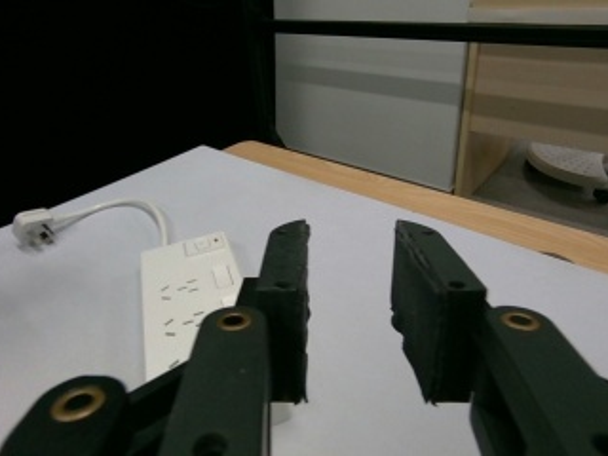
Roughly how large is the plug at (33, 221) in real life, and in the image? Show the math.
Real span ≈ 4.3 cm
Edge pixels: (33, 209), (33, 246)
Apparent span = 246 - 209 = 37 px
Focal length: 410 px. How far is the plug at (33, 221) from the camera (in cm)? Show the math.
Distance = focal length * real span / apparent span = 410 * 4.3 / 37 = 47.6 cm
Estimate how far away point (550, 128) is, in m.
1.295
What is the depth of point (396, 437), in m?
0.254
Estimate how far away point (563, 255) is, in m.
0.417
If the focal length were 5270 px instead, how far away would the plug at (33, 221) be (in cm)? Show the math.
Distance = focal length * real span / apparent span = 5270 * 4.3 / 37 = 612.5 cm
